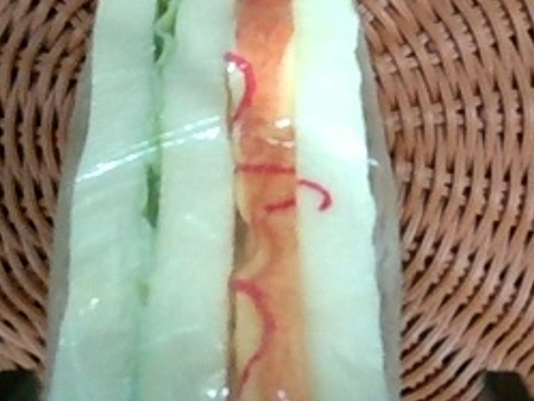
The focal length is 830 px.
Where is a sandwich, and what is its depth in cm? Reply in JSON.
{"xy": [219, 339], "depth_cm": 12.0}
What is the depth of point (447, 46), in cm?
20.7
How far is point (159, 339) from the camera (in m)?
0.120
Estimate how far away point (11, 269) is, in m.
0.218
